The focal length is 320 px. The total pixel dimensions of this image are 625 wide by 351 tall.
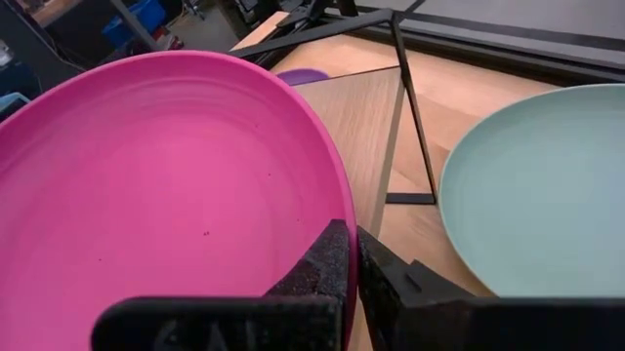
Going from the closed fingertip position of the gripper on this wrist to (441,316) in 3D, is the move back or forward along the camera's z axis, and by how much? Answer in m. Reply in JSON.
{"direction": "back", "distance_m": 0.065}

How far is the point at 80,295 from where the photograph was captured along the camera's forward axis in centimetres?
14.6

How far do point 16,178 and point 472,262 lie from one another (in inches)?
10.52

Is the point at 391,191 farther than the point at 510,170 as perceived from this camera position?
Yes

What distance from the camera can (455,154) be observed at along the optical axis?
0.257 meters

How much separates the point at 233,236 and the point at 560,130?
26.1 centimetres

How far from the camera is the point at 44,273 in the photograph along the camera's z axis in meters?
0.149

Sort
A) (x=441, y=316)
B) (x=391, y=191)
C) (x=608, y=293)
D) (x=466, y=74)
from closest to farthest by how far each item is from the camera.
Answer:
(x=441, y=316)
(x=608, y=293)
(x=391, y=191)
(x=466, y=74)

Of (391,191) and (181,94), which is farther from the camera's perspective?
(391,191)

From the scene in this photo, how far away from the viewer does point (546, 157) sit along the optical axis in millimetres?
243

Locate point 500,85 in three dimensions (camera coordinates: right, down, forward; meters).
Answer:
(0.187, -0.092, 0.316)

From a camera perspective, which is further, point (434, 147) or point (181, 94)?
point (434, 147)

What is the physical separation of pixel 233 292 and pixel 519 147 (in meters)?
0.245

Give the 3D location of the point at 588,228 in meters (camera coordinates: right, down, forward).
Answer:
(0.181, 0.034, 0.207)

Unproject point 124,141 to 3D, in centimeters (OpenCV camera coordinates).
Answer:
(-9.9, -1.8, 16.4)

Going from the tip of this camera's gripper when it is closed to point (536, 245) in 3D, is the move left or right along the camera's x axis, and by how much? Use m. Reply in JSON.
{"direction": "right", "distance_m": 0.139}

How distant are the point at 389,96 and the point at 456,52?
0.831 ft

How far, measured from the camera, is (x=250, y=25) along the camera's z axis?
2.528 m

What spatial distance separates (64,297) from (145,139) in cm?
8.2

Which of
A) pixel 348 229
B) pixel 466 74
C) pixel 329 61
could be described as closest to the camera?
pixel 348 229

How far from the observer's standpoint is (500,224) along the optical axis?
0.749 ft

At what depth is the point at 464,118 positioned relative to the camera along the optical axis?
1.020 feet

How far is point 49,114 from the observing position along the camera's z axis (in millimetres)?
159

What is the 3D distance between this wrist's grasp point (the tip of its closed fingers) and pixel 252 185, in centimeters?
5.6

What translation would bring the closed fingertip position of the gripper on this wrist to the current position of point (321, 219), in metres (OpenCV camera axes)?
(-0.008, -0.002, 0.014)

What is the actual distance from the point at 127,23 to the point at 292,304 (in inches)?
119.34

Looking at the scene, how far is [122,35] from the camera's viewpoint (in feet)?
8.383
